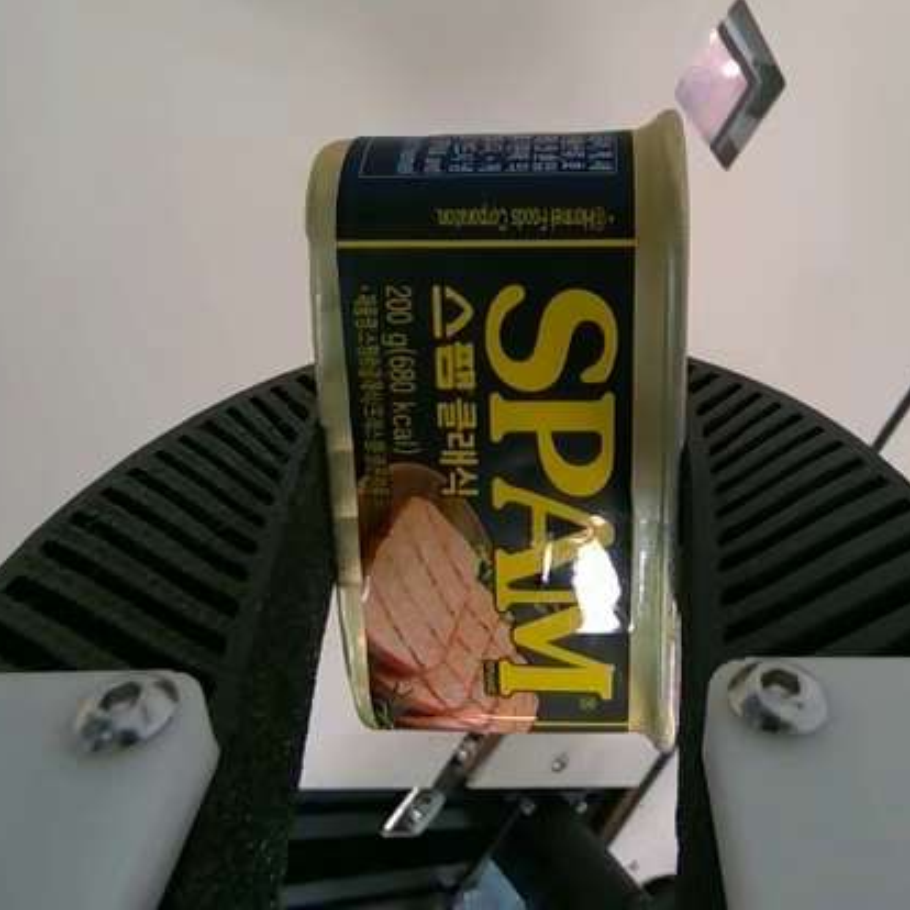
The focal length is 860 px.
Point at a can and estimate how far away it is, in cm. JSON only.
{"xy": [497, 273], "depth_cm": 10.7}
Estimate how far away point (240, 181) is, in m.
0.253
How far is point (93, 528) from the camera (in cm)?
9.4
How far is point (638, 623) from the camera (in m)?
0.117
